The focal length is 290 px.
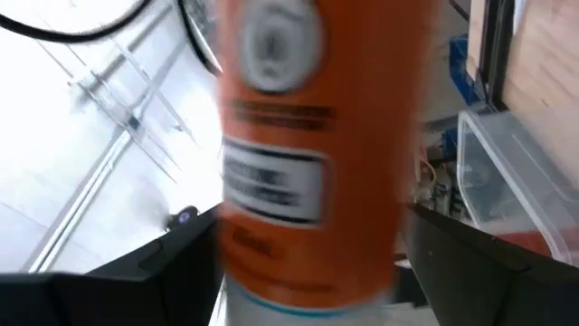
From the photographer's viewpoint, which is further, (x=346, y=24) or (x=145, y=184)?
(x=145, y=184)

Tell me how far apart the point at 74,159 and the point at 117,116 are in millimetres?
563

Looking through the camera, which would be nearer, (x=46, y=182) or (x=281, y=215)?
(x=281, y=215)

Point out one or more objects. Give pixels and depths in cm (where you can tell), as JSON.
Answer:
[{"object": "orange sealant tube", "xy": [308, 154], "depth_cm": 7.0}, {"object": "clear container", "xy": [507, 182]}]

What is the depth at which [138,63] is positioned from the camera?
2778 mm

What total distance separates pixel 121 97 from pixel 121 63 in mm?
329

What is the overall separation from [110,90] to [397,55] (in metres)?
3.05

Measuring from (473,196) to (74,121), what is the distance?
2.67m

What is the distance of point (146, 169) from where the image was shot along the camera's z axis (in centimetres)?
280.6

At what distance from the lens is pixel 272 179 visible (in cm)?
7.3

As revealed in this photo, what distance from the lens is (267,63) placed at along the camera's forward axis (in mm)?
69

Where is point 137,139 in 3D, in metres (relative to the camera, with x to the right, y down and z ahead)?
(-1.465, -0.253, 2.756)

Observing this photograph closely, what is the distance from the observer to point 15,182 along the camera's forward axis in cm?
183.6

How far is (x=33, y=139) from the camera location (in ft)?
6.44

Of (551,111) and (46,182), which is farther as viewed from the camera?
(46,182)

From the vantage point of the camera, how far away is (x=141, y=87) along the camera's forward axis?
114.15 inches

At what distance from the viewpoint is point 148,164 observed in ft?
9.35

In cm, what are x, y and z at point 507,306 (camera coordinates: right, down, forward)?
(4.5, 2.9, 6.1)
